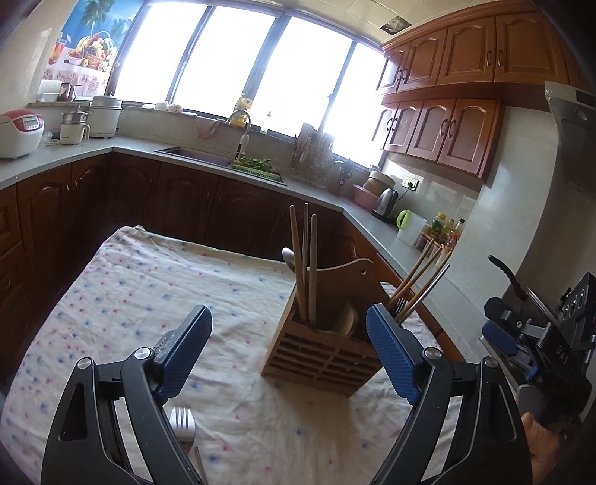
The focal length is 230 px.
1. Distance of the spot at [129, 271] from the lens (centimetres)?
34.4 centimetres.
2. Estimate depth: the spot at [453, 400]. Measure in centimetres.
28.7 centimetres.
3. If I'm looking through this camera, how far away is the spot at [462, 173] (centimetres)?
80.2 centimetres.
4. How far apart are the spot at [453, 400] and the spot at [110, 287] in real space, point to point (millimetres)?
673 millimetres.
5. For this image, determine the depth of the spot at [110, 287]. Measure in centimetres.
29.3 centimetres.
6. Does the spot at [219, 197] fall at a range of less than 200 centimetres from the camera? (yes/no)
Yes.
